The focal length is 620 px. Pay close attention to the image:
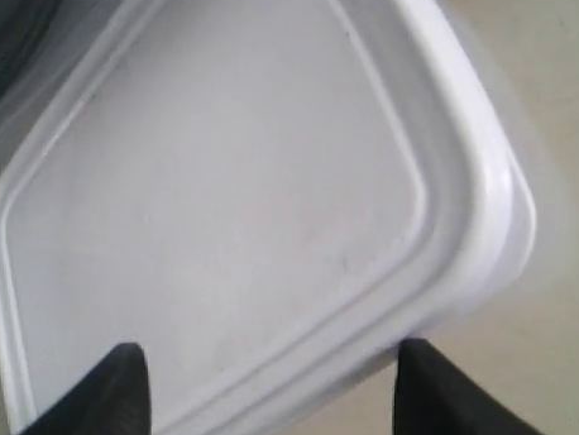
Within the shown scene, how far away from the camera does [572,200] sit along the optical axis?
162 mm

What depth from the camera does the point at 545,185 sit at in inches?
6.57

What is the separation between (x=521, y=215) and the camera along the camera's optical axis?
0.542ft

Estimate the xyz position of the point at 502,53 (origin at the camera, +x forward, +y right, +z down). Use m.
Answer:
(0.178, 0.060, -0.046)

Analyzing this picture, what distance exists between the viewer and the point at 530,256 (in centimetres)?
16.7

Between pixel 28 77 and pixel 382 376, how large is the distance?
7.19 inches

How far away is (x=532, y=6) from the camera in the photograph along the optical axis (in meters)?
0.174

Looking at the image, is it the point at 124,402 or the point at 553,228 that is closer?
the point at 124,402

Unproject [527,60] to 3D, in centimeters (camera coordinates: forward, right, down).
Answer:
(17.3, 6.5, -4.3)

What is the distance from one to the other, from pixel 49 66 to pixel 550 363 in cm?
20.5

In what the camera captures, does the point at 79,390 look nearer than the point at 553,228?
Yes

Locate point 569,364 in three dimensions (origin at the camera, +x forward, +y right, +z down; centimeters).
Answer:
(15.9, 7.0, 3.7)

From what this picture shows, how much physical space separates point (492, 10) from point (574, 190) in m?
0.058

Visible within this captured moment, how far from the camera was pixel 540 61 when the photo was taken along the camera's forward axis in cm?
17.1

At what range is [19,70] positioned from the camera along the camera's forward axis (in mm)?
259

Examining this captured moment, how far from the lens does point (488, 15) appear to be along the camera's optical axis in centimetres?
18.2

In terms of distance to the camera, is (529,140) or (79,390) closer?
(79,390)

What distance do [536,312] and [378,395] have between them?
0.055 metres

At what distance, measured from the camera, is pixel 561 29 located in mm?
168

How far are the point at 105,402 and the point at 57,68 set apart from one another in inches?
7.17
